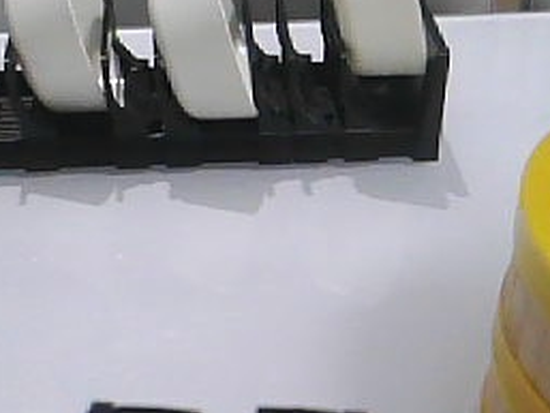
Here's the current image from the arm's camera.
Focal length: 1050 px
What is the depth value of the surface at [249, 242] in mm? Depth: 633mm.
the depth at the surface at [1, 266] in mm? Roughly 611mm from the viewpoint.
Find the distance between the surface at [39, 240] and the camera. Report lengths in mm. I'd say 632mm.
